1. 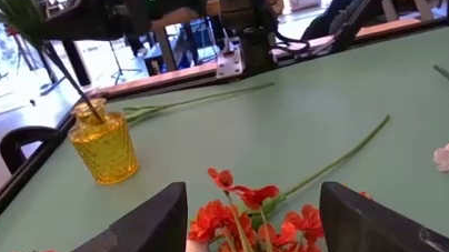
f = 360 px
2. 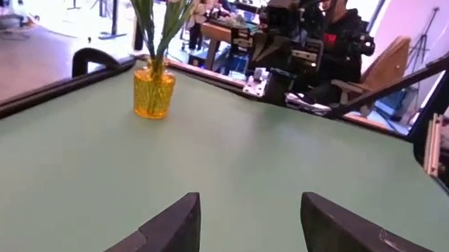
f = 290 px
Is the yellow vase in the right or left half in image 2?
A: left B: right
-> A
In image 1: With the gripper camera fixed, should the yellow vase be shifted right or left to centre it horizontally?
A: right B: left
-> A
